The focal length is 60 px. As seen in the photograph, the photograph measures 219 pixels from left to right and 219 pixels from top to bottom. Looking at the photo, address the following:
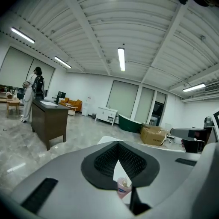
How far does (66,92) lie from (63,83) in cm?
90.9

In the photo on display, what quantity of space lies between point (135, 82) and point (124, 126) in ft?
8.55

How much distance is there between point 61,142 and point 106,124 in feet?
7.38

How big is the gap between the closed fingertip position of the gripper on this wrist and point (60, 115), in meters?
1.25

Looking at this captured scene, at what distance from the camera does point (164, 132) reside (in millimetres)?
1789

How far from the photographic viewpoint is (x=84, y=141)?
1427 mm

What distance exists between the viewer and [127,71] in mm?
2921

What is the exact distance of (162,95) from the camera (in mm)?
3129

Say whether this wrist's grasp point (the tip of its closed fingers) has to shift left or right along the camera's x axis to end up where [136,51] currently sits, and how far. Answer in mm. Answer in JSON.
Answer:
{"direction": "right", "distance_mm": 791}

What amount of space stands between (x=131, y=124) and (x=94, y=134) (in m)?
1.69

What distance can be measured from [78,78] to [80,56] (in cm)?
186.6

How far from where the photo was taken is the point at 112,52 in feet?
6.41

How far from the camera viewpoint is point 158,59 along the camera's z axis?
143.5cm

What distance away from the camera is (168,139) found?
243.4 centimetres

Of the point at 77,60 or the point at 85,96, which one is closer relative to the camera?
the point at 77,60

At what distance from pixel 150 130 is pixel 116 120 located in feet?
6.32

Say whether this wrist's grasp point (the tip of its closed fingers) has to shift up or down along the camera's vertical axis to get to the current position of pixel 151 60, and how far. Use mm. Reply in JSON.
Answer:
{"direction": "up", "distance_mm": 1772}

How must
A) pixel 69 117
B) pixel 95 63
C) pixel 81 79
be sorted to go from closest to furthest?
pixel 69 117 → pixel 95 63 → pixel 81 79

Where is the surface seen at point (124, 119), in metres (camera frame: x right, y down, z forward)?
(0.690, 0.464, 2.879)

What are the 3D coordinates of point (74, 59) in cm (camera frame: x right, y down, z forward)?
(-199.0, -273.5, 290.6)

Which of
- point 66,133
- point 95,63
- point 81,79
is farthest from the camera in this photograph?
point 81,79

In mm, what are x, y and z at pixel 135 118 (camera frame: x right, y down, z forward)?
(1458, 534, 3512)

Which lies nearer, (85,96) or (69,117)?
(69,117)

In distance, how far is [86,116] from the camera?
366.6cm

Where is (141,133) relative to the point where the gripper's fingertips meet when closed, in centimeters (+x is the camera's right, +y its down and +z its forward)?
(132.7, 97.1, 235.5)

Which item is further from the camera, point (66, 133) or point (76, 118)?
point (76, 118)

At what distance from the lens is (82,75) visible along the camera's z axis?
164.28 inches
